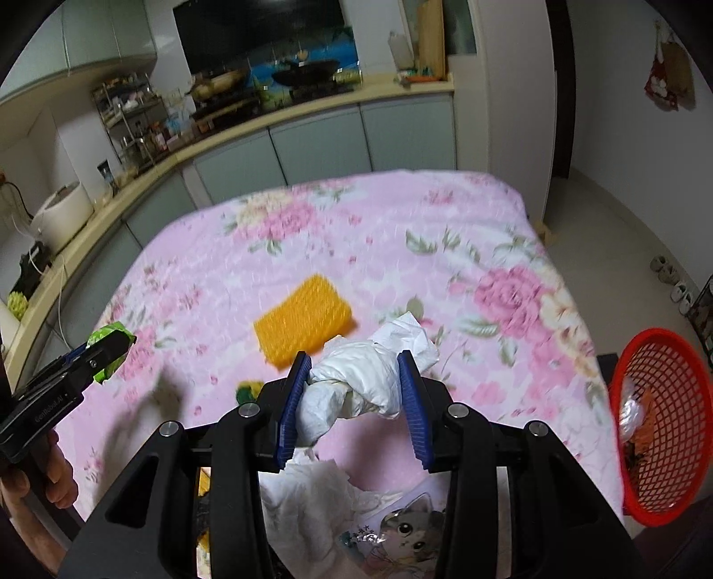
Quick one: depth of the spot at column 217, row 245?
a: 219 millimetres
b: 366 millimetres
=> b
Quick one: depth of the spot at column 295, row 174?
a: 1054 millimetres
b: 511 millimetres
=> a
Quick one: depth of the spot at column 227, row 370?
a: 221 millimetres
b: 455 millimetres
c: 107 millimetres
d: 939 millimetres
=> a
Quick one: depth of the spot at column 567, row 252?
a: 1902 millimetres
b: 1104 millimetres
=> b
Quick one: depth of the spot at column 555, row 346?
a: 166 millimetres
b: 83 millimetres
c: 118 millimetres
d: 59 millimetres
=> a
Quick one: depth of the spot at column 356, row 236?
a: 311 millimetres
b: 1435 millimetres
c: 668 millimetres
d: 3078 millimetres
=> a
